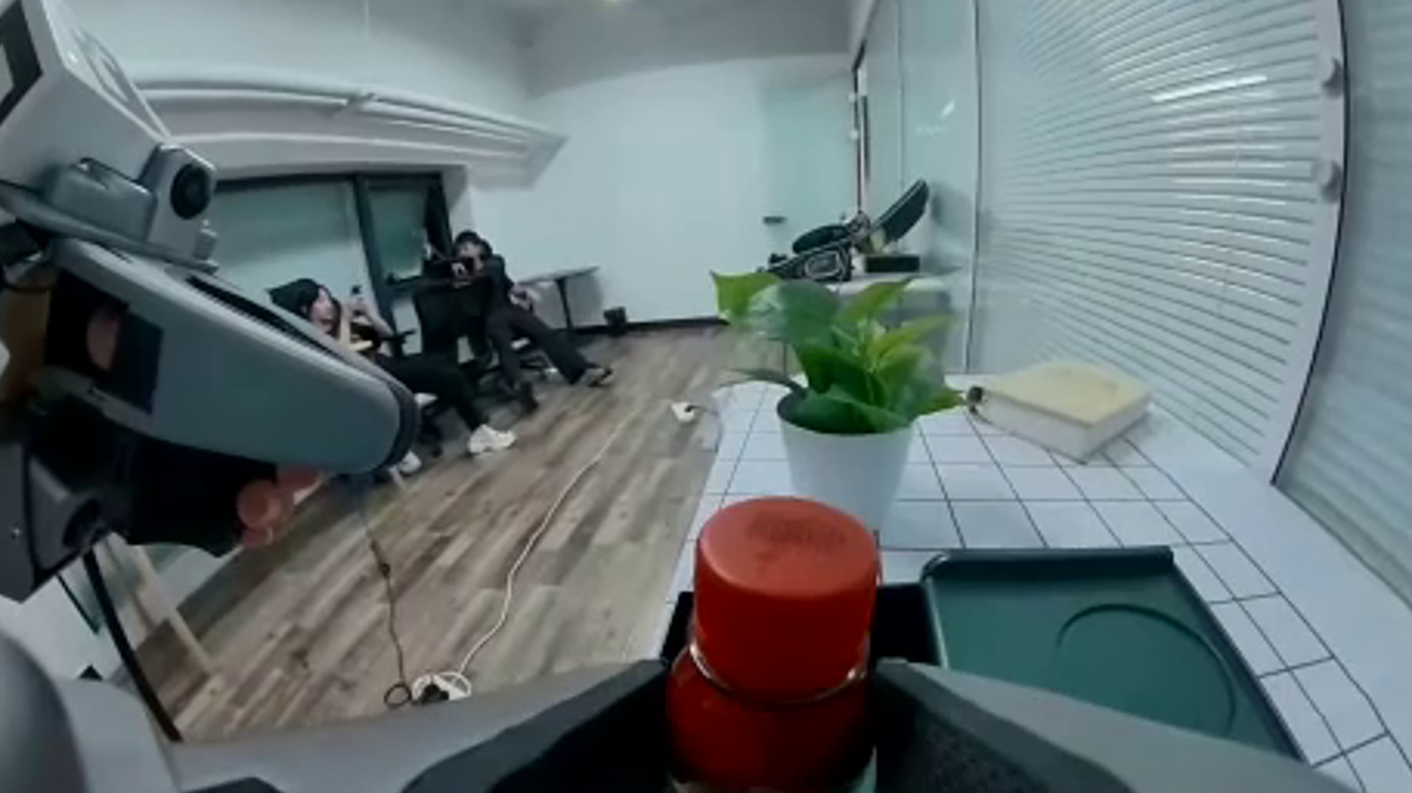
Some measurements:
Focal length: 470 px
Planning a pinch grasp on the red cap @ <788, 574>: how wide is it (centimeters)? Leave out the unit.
3.2

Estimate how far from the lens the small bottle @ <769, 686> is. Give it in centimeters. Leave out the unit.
8.3

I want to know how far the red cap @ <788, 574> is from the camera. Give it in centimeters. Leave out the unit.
8.0

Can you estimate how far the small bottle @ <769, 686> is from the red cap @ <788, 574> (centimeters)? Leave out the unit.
2.3

